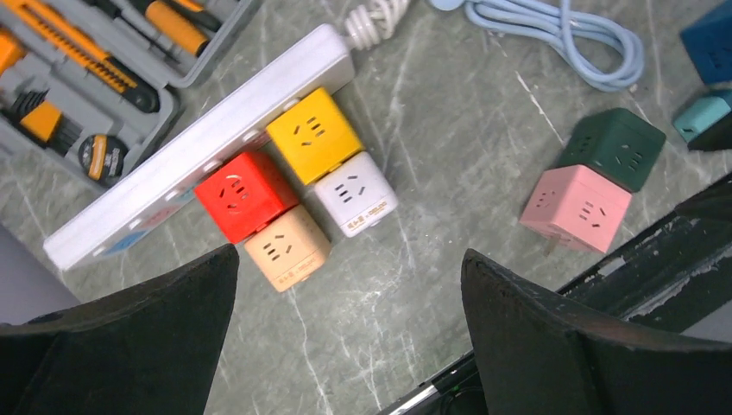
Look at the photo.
Question: Which side edge of the image is the white plastic power strip not close to, left or right?
Answer: right

Question: Which of the two gets the smaller horizontal pixel coordinate, the white plastic power strip or the beige cube adapter at 288,250?
Answer: the white plastic power strip

Question: Starting from the middle of the photo, should the arm slide right or left to touch the red cube adapter at 245,194?
Answer: left

